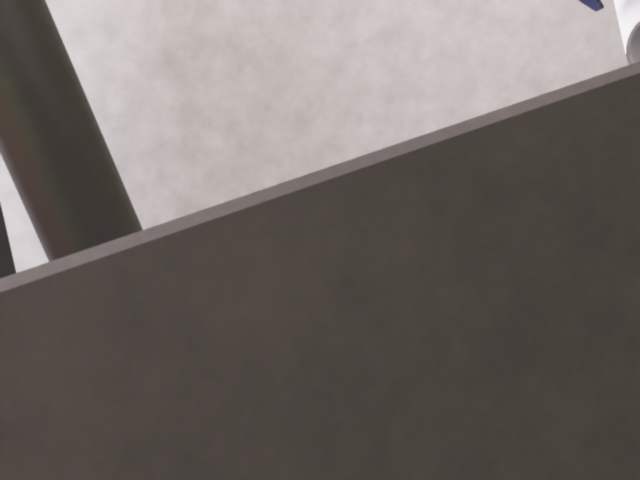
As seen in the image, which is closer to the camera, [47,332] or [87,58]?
[47,332]

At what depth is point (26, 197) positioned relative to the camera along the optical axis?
1.425 metres

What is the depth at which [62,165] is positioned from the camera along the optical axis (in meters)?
1.404

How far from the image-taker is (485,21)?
4296 mm

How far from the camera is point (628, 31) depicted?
166.2cm

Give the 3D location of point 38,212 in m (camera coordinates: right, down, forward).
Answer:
(-0.200, -0.020, 1.424)

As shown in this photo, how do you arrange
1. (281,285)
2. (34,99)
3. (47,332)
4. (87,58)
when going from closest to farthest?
(47,332) < (281,285) < (34,99) < (87,58)

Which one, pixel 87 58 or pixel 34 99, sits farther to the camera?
pixel 87 58

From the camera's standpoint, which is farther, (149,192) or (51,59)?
(149,192)

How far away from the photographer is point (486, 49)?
4310 mm

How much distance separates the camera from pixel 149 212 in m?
4.142

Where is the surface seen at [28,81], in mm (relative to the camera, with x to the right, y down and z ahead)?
(-201, -109, 1381)

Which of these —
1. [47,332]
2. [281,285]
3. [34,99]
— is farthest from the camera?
[34,99]

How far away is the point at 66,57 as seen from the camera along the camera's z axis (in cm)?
140.5

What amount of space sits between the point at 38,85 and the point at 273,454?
496 millimetres

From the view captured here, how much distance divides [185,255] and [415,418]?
0.164m

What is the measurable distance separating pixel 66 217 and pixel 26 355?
1.765 feet

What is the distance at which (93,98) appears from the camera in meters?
4.051

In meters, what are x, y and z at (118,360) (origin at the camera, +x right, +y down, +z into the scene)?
(-0.092, 0.055, 0.914)

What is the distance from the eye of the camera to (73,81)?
4.618ft

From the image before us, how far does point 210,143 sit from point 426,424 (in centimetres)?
316.0

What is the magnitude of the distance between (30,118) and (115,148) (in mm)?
2709

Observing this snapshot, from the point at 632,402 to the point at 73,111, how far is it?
49.3 centimetres
